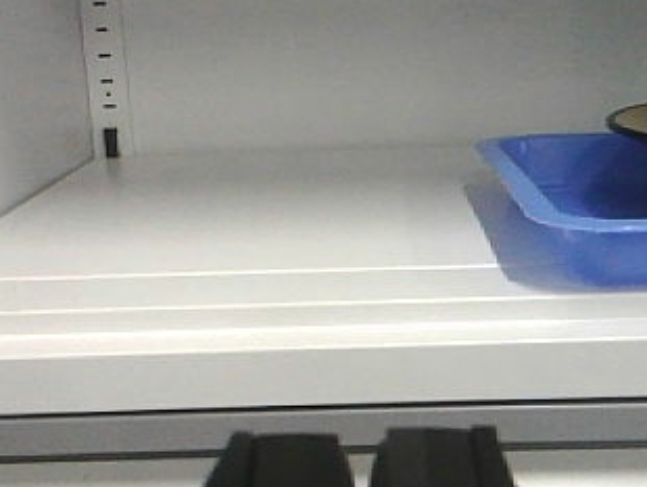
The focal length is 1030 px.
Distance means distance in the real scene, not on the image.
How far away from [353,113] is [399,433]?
72.6 centimetres

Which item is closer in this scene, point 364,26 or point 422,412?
point 422,412

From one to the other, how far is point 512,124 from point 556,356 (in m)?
0.455

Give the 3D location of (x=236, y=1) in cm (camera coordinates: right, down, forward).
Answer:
(-6.7, -18.9, 80.6)

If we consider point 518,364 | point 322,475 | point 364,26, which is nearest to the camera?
point 322,475

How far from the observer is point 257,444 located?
0.361 ft

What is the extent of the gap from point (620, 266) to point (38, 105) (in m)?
0.429

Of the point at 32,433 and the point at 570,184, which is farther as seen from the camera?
the point at 570,184

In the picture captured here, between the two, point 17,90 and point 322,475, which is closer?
point 322,475

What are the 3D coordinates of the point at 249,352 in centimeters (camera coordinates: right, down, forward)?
(-2.9, 4.2, 39.9)

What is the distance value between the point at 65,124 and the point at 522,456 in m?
0.470

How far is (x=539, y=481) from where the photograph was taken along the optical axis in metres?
0.406

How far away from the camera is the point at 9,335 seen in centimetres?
42.9

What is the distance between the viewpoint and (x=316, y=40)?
81.2 cm

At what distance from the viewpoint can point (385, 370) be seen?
0.394 metres

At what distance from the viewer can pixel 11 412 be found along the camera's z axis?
417mm

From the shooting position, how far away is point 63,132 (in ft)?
2.478

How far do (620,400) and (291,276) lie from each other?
15.8cm

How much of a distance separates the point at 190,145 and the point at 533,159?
1.004 ft

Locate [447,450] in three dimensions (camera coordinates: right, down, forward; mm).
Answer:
(13, 21, 106)

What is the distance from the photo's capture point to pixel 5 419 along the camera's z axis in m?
0.421

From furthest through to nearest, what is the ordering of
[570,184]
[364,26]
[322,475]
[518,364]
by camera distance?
1. [364,26]
2. [570,184]
3. [518,364]
4. [322,475]

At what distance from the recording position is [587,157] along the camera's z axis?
25.41 inches
